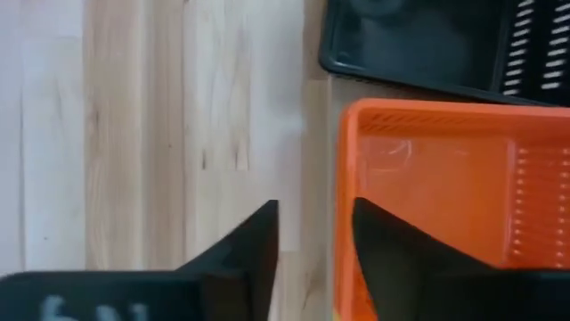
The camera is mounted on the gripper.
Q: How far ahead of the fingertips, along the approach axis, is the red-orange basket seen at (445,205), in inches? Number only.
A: 3.6
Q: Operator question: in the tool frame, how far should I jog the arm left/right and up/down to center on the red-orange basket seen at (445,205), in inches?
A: right: 4.2, down: 1.9
